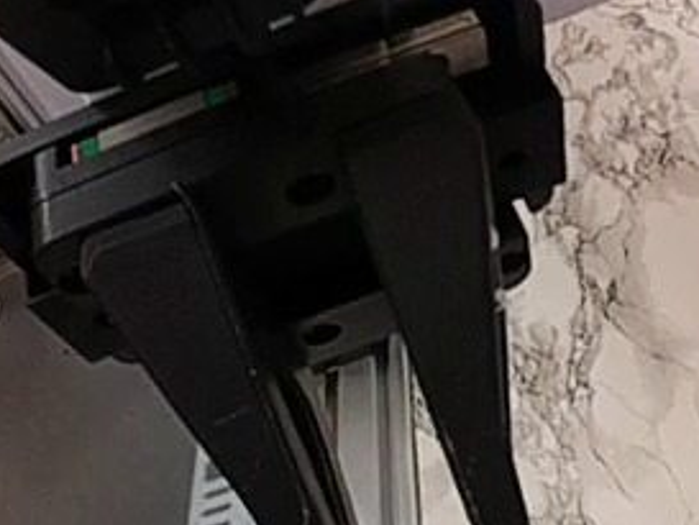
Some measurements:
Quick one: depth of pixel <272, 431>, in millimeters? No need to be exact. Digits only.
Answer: 120
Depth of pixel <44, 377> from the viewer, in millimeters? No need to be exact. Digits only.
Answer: 604
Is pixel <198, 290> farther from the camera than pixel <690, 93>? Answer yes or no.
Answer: No
